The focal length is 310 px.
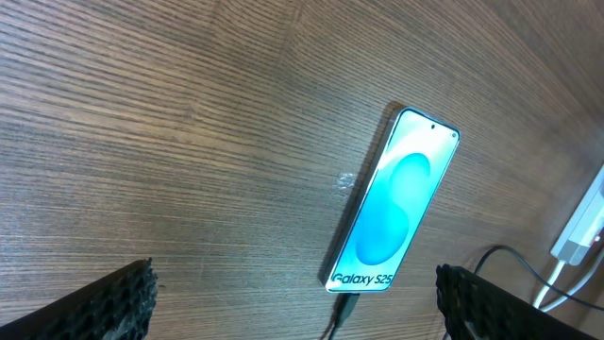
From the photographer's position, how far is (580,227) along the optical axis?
417 mm

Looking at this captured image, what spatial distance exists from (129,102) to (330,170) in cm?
11.9

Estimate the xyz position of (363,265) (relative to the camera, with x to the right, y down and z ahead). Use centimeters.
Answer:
(4.7, 7.3, 23.6)

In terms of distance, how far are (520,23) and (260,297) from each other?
284 millimetres

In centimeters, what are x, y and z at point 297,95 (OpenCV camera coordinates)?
(-0.3, -4.2, 17.1)

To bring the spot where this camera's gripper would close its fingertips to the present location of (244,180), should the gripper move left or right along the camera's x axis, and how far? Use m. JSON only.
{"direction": "left", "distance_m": 0.032}

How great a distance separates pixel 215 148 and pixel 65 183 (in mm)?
67

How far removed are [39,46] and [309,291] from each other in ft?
0.68

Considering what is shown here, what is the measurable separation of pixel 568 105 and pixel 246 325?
37.3cm

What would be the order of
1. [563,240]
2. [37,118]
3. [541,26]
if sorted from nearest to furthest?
[37,118], [541,26], [563,240]

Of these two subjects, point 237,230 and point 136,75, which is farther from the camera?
point 237,230

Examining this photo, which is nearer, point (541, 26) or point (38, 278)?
point (38, 278)

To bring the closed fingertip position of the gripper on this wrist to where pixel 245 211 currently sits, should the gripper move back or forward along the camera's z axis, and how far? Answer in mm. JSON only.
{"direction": "forward", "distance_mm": 86}

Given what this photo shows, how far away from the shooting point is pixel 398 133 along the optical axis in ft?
0.67

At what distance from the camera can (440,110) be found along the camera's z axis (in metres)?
0.23

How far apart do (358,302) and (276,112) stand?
0.608 feet

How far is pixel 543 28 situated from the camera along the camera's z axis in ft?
0.82

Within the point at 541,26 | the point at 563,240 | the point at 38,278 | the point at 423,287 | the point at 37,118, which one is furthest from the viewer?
the point at 563,240

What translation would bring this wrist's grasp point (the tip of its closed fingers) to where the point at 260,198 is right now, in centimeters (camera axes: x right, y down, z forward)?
(-2.5, -1.7, 8.7)

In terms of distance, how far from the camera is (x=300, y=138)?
0.18 meters

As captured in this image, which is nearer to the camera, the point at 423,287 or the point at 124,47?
the point at 124,47

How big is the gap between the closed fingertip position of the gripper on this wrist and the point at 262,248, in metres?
0.11

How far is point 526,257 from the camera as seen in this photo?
0.40 m

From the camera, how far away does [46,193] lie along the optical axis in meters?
0.13

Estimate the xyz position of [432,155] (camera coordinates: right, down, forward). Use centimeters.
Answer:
(9.7, -1.2, 22.7)

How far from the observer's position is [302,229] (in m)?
0.21

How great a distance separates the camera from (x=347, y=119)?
192mm
